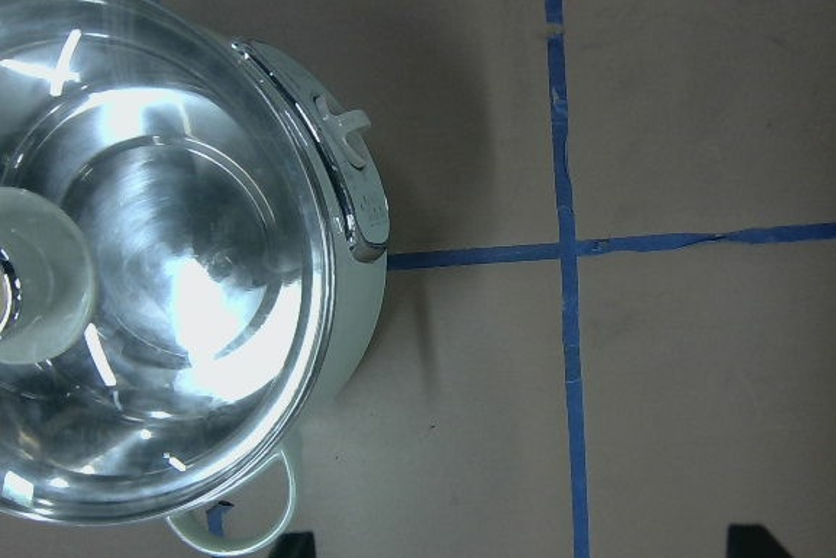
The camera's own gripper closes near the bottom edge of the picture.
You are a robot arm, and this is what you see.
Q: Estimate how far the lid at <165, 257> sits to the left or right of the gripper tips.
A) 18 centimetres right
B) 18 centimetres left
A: B)
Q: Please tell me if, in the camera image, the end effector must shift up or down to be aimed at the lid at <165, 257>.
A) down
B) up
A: B)
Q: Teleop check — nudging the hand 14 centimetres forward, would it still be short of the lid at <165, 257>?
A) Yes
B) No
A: A)
